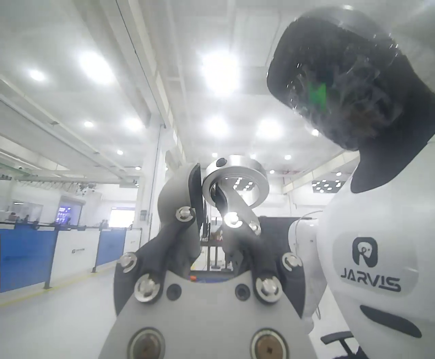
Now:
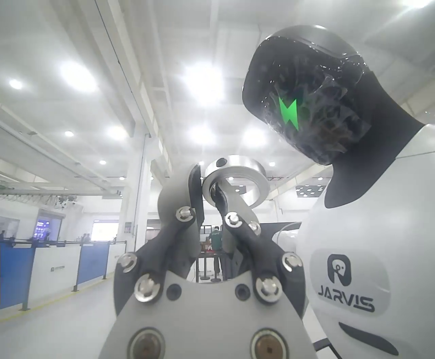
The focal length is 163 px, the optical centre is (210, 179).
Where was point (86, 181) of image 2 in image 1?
[104, 170]
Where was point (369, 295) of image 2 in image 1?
[395, 275]
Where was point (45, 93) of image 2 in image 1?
[65, 84]
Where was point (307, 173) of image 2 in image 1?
[325, 167]
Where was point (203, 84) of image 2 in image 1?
[218, 73]
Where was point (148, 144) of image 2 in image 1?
[163, 135]
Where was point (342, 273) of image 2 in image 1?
[367, 255]
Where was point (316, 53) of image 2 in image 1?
[347, 34]
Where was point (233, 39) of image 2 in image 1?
[252, 26]
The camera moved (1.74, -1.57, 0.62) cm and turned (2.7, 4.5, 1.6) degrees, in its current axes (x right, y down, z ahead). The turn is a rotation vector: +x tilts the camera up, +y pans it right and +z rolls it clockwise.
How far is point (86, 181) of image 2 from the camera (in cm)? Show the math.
In image 1: (104, 170)
Lens distortion: too large to triangulate
Depth ≈ 606.8 cm
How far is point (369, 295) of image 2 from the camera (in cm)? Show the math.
In image 1: (395, 275)
Lens distortion: too large to triangulate
Depth ≈ 13.2 cm
